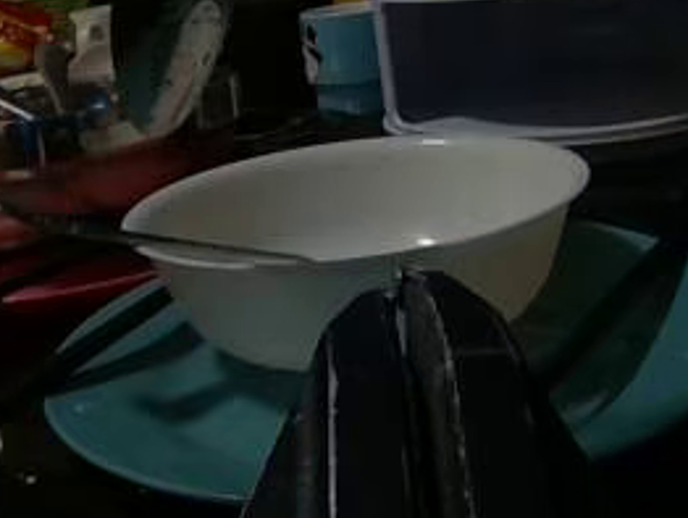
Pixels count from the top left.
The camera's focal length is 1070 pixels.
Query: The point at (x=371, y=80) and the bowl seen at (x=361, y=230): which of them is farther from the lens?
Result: The point at (x=371, y=80) is the more distant one.
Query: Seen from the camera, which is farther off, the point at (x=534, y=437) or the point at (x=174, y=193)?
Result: The point at (x=174, y=193), by depth.
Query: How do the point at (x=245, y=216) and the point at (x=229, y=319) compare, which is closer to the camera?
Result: the point at (x=229, y=319)
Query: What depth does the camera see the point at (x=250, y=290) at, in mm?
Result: I'd say 295 millimeters.
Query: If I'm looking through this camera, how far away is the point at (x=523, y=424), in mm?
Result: 82 millimeters.
